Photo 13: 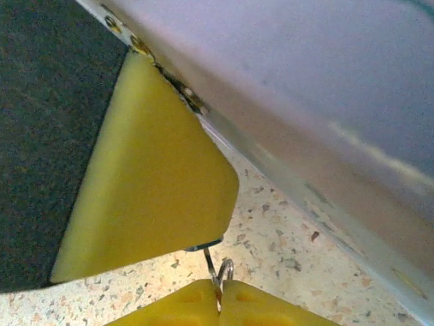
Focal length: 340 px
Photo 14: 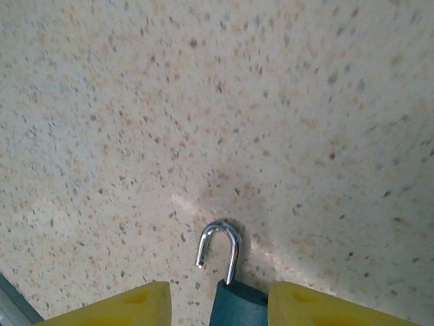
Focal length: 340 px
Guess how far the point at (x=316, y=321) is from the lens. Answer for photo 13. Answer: The camera is 6.7 cm from the point at (x=316, y=321).
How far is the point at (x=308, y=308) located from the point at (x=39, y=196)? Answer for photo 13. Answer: Looks like 8.8 cm.
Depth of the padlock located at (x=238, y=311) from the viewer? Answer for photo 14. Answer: It's roughly 12.9 cm from the lens.
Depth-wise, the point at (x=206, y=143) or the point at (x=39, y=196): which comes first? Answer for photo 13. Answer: That's the point at (x=39, y=196).
